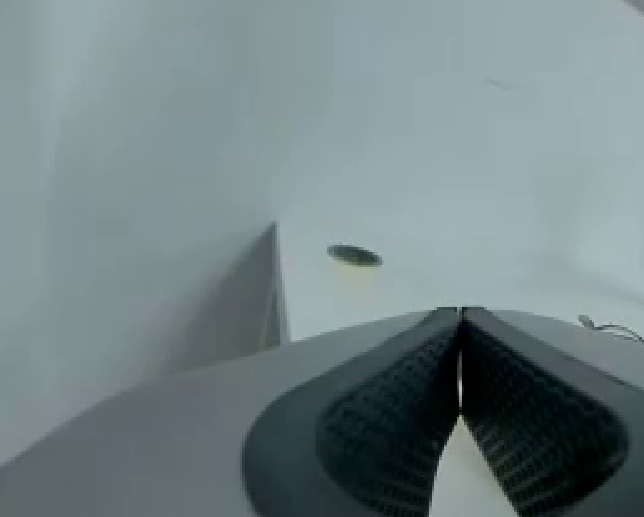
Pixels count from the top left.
Q: Is the spot at pixel (156, 31) more than 86 cm from where the picture was taken? Return a boolean.
A: False
Q: What's the z-distance of the spot at pixel (547, 455) from the camera (centimeters)?
A: I'd estimate 7.8 cm.
Q: how about the spot at pixel (420, 168), is it farther than 120 cm from the camera
Return a boolean.
A: False
Q: Tell me whether the spot at pixel (235, 68) is closer to the camera than the spot at pixel (213, 258). Return a boolean.
A: True
